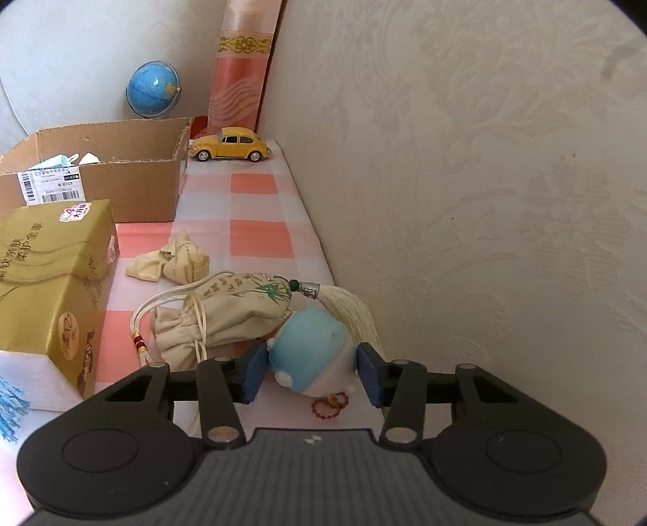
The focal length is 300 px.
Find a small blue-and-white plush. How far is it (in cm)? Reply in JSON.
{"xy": [313, 360], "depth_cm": 13.1}
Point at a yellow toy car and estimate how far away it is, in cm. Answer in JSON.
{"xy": [232, 143], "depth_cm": 37.7}
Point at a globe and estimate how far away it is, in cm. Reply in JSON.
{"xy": [153, 86], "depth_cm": 75.6}
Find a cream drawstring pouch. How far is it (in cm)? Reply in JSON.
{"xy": [243, 307], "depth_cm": 15.0}
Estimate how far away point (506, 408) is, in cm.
6.4
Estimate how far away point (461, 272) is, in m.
0.125
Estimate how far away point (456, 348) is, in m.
0.126
